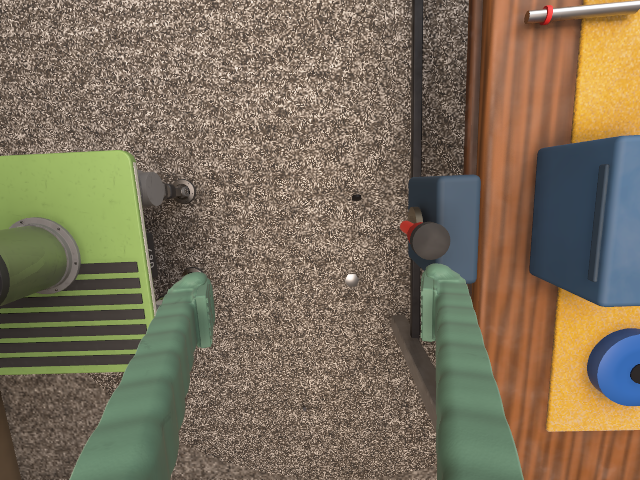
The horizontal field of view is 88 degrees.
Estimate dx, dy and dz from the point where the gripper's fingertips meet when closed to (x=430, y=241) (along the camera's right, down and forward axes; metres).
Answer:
(0.113, -0.037, 0.098)

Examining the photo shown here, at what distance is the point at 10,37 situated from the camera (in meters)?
1.227

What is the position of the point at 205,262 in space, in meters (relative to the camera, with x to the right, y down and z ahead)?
(-0.475, 0.093, 1.361)

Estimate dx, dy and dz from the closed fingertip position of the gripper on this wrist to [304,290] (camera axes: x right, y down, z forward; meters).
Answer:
(-0.062, 0.172, 1.140)

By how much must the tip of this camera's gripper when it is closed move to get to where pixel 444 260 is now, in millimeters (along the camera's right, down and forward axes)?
(149, -15, 156)

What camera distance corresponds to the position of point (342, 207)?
130.5 centimetres

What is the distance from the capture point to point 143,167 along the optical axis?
129.9cm

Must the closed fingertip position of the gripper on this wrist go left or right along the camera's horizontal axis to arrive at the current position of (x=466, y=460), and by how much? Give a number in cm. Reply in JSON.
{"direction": "right", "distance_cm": 3.6}

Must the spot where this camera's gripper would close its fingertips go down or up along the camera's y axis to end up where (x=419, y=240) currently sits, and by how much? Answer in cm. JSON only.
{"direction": "up", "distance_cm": 3.8}

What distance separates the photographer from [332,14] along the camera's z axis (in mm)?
1183

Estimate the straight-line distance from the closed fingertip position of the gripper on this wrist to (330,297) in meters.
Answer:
1.161

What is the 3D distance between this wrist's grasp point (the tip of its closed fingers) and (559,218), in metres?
0.410

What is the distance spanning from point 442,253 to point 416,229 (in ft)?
0.117

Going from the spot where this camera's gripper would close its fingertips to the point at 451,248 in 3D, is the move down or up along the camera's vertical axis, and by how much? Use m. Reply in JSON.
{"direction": "up", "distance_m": 0.029}

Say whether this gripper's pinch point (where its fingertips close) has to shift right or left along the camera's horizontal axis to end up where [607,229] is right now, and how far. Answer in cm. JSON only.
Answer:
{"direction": "right", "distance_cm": 33.4}

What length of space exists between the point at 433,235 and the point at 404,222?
106 mm

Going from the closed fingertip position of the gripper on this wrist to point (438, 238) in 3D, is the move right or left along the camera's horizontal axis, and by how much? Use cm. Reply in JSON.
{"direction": "right", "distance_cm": 12.0}

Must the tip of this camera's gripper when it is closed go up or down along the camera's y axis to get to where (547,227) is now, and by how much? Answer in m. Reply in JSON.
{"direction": "up", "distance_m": 0.057}

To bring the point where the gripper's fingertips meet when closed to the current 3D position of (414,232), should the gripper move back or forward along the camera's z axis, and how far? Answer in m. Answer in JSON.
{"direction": "forward", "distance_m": 0.103}
